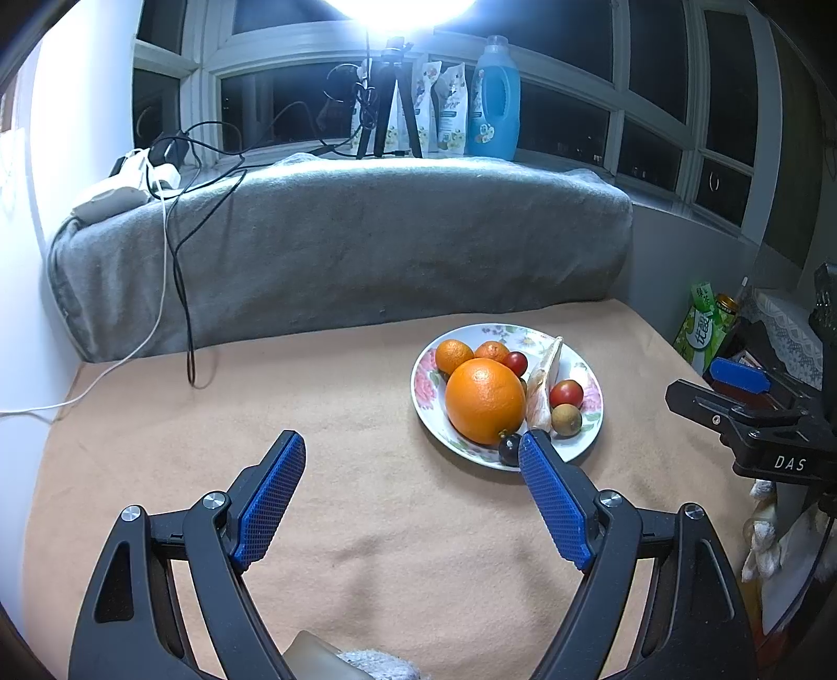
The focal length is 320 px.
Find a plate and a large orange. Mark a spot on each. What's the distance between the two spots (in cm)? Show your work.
Plate: at (425, 383), depth ~ 28.8 cm
Large orange: at (484, 395), depth ~ 22.8 cm
Difference in the image plane ~ 4.0 cm
Depth difference = 28.8 - 22.8 = 6.0 cm
Distance = sqrt(difference in the image plane**2 + depth difference**2) = sqrt(4.0**2 + 6.0**2) = 7.2 cm
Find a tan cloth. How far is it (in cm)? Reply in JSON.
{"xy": [417, 553], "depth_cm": 18.5}
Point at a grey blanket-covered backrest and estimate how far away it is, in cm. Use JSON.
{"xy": [315, 244], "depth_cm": 31.2}
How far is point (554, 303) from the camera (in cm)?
44.3
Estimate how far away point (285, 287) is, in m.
0.33
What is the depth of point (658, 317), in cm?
54.8
